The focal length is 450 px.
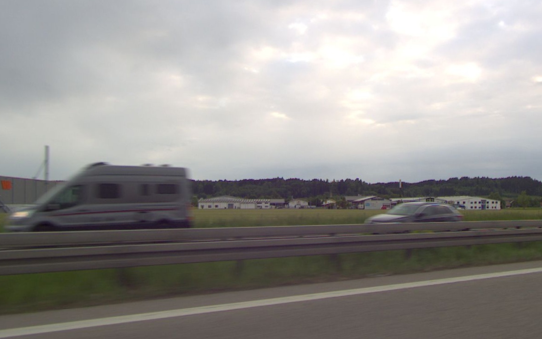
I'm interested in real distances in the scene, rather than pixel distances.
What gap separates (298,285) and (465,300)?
257 centimetres

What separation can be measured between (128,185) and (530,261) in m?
13.2

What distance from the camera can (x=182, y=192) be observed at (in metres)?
16.9

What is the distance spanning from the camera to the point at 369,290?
690 centimetres

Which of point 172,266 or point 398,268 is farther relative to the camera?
point 398,268

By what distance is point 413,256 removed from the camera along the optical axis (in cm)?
930

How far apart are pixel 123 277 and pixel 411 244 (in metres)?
5.66

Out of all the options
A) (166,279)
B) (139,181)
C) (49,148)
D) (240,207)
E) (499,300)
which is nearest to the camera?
(499,300)

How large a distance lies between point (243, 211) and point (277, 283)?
1083 cm

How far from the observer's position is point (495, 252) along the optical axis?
34.3 feet

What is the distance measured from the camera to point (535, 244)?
11.6 meters

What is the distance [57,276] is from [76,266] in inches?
20.9

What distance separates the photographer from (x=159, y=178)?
16577 mm

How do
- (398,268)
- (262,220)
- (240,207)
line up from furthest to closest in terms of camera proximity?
(262,220) > (240,207) > (398,268)

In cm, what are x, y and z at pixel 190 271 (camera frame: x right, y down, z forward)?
(-129, 158, 732)

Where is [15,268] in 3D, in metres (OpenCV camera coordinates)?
(-3.31, 1.23, 6.04)

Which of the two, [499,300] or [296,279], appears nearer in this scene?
[499,300]

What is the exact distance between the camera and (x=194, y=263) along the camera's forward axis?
7.58m

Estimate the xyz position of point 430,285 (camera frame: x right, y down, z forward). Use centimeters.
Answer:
(263, 184, 730)

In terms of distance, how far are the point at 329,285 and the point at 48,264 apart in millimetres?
4109

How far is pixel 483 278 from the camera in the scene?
26.0 ft

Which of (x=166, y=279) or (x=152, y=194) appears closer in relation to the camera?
(x=166, y=279)

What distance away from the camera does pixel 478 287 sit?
282 inches
